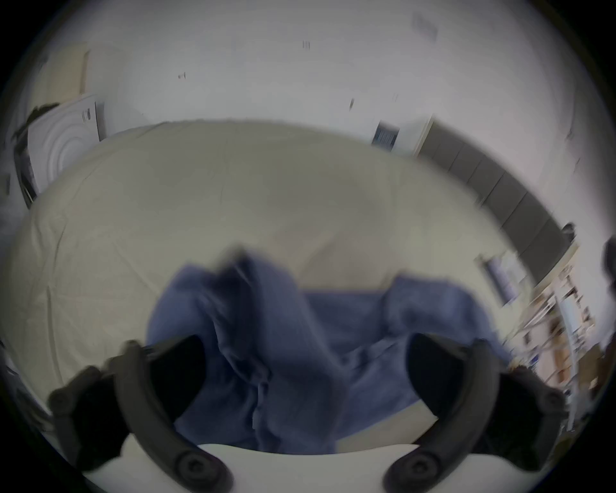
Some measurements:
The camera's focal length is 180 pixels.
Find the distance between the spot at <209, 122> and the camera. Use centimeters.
76.4 centimeters
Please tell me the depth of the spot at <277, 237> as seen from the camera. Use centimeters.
28.3 centimeters
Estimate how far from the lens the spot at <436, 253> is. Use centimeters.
44.8 centimeters
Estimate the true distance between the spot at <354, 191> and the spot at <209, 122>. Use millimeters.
899 millimeters
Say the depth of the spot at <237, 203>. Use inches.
12.2 inches
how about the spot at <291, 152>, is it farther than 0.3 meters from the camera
Yes
